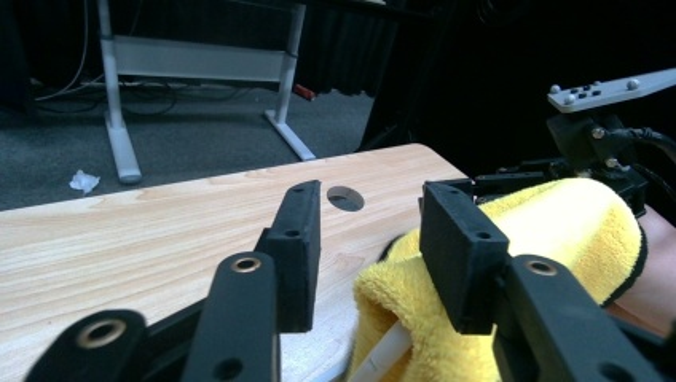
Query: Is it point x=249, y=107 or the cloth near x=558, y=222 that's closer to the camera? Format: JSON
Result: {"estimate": "cloth near x=558, y=222"}
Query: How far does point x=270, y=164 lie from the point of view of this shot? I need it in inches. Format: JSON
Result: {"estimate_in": 60.6}
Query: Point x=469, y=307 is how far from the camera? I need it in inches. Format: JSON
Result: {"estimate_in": 3.0}
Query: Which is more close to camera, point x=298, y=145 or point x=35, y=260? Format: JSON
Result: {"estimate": "point x=35, y=260"}
